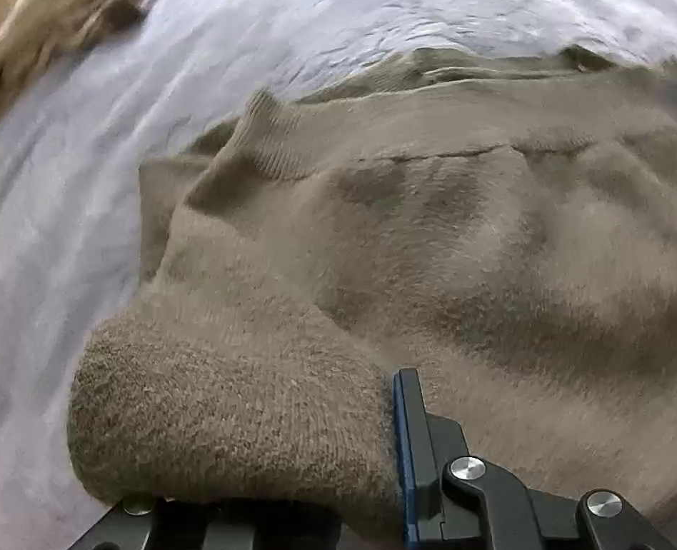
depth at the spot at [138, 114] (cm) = 27.7
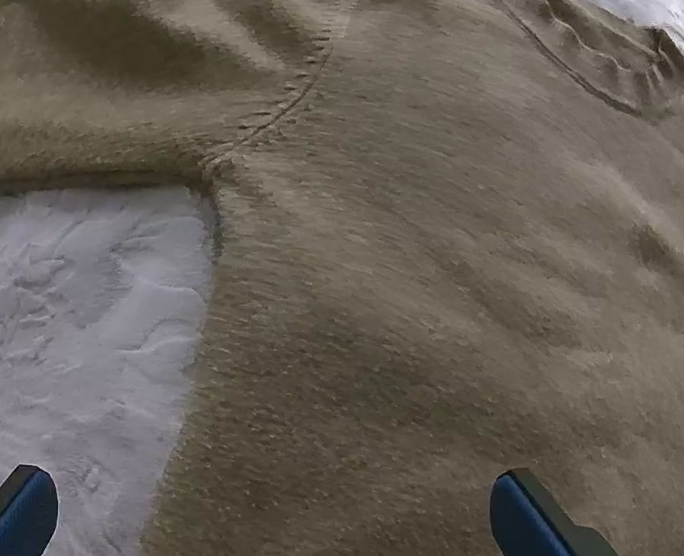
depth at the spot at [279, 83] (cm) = 22.2
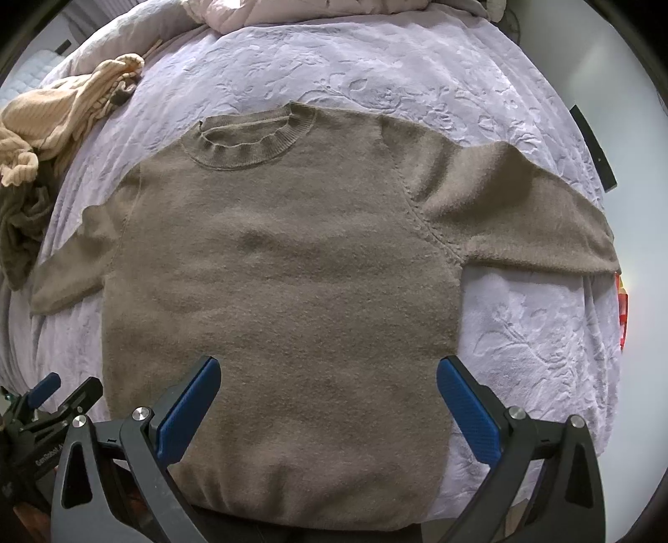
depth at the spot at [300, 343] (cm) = 21.8
